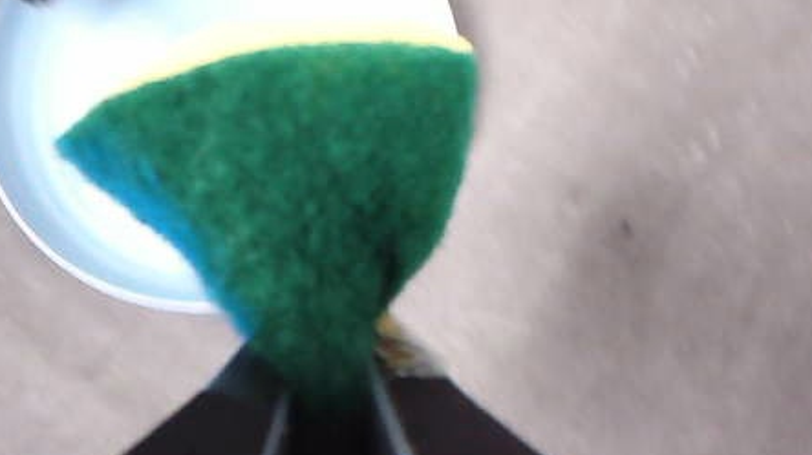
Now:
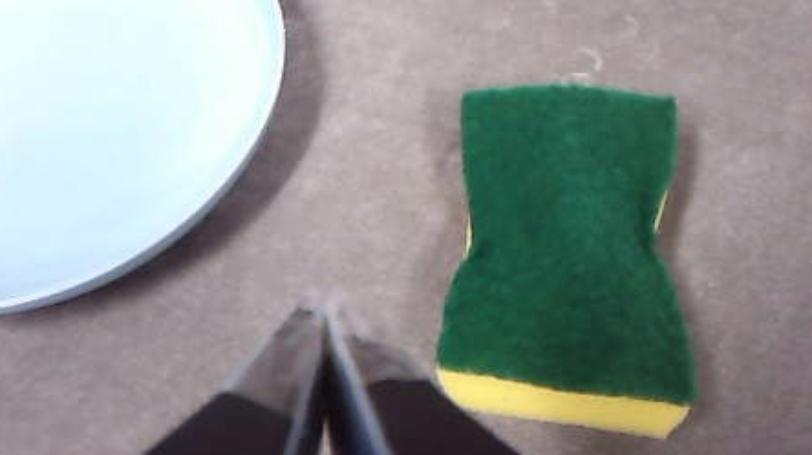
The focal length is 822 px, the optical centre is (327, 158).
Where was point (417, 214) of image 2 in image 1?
[536, 257]
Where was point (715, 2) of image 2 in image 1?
out of view
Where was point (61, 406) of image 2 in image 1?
hidden
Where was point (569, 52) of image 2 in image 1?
[691, 125]
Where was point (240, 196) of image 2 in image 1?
hidden
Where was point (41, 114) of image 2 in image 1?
hidden
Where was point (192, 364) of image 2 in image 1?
hidden
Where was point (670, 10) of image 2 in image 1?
[788, 100]
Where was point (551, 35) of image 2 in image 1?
[678, 104]
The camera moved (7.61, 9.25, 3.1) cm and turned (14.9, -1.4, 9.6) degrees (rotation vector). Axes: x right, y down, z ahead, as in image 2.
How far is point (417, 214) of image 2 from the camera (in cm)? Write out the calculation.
In image 1: (536, 257)
Lens distortion: small
Without the rotation = (536, 257) rotated by (-14.9, 1.4, -9.6) degrees = (605, 445)
Disparity in y = 445 - 214 = 231 px
Pixels from centre = 445 - 158 = 287 px
Depth = (focal length · move down - pixels from centre · move ahead) / disparity = (822 · 9.25 - 287 · 3.1) / 231 = (7603.5 - 889.7) / 231 = 6713.8 / 231 = 29.1 cm
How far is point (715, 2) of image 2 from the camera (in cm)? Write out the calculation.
In image 1: out of view, so can't triangulate
Depth by eye ≈ 32.2 cm
